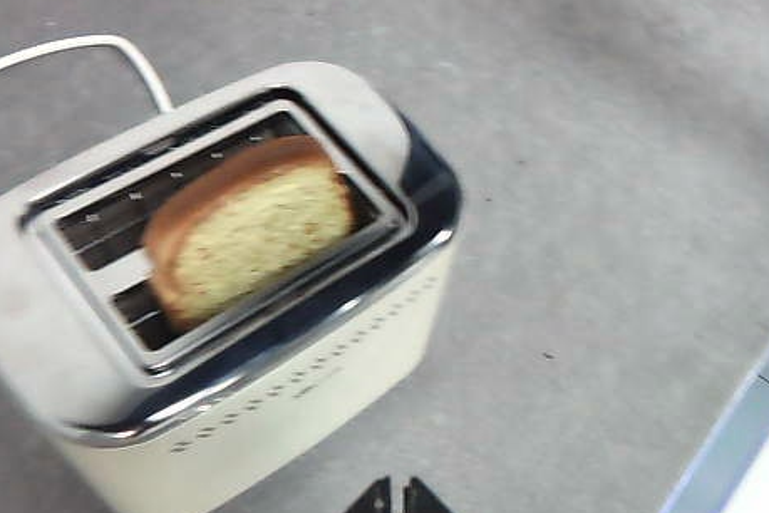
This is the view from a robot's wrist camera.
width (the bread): 5.9 centimeters.
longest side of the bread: 9.9 centimeters.
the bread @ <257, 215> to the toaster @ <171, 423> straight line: 10.0 centimeters.
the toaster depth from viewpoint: 33.8 centimeters.
